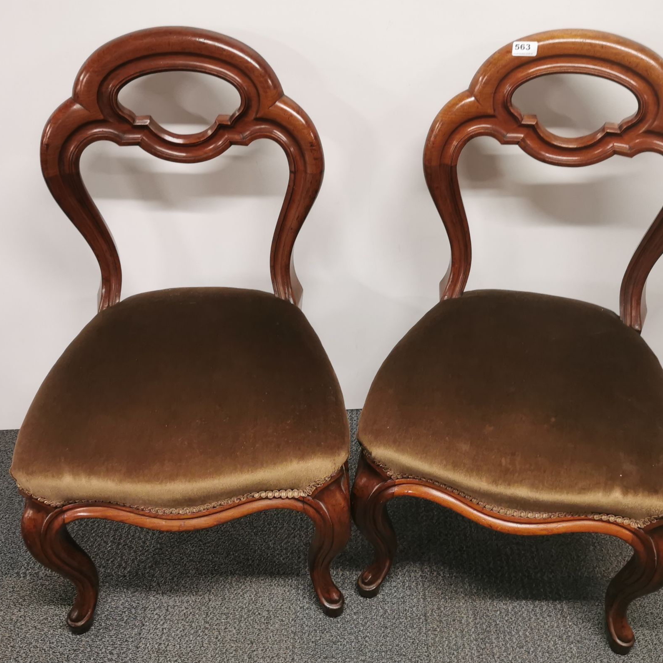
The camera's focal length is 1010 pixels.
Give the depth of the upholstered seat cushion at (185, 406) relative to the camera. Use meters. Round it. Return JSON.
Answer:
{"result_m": 1.3}
